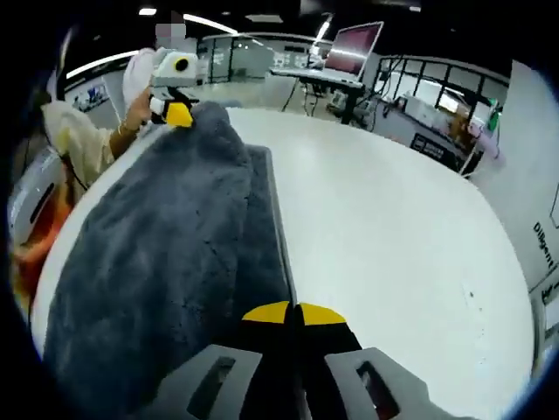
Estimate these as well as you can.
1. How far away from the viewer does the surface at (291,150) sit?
~28.6 centimetres.
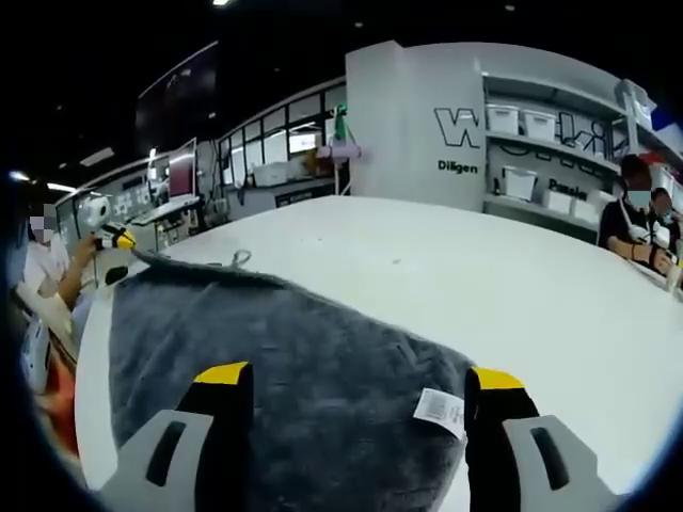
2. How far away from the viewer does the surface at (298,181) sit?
~238.2 centimetres.
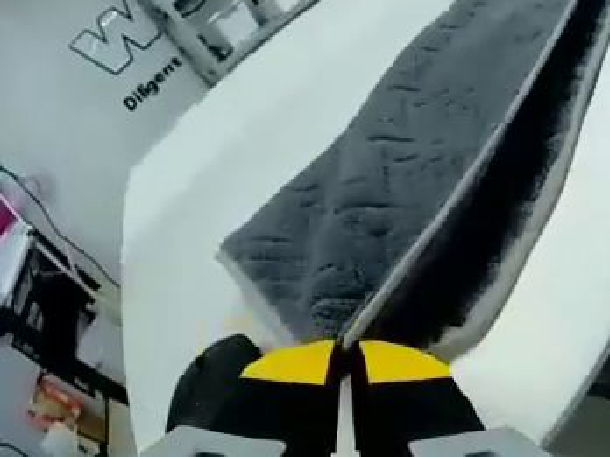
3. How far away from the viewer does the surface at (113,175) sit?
~249.4 centimetres.
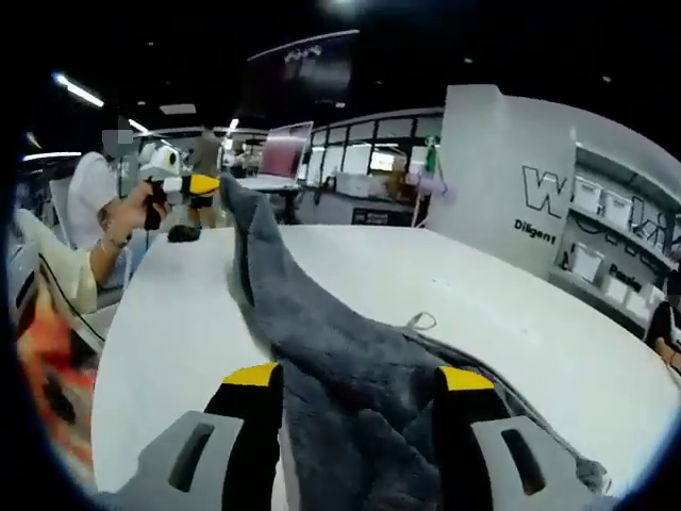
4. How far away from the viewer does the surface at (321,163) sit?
~574.5 centimetres.
